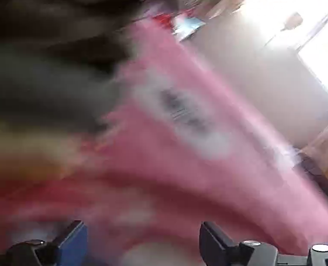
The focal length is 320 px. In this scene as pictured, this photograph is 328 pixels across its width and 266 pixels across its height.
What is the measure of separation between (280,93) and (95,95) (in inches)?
140.26

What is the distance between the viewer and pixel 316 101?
3.350m

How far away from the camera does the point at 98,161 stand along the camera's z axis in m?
0.293

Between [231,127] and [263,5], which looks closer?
[231,127]

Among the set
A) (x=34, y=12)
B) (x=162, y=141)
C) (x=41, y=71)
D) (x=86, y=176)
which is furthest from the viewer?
(x=162, y=141)

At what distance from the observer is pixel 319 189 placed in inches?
44.05

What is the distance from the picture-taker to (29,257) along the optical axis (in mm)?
86

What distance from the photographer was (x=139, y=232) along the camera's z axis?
0.870 feet

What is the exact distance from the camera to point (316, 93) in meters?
3.335

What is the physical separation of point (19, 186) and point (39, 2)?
0.134 m

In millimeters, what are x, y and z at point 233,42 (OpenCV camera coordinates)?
(797, -1022, 3453)

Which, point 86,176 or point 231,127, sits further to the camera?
point 231,127

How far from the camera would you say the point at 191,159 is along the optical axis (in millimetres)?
445

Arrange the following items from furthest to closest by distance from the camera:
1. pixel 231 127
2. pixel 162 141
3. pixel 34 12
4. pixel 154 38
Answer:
1. pixel 154 38
2. pixel 231 127
3. pixel 162 141
4. pixel 34 12

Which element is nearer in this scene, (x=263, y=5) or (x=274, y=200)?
(x=274, y=200)

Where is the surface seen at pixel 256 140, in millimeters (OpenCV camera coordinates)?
(242, 18, 810)

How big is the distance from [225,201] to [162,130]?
13.3 cm

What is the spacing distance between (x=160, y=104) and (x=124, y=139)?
0.167m

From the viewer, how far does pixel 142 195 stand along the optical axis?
0.301 metres

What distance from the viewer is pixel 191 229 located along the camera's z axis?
0.314 metres

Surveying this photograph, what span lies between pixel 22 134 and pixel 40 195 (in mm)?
60

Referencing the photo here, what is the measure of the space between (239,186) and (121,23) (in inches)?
14.36

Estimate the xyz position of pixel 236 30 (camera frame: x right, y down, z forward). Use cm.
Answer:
(82.0, -115.9, 340.8)
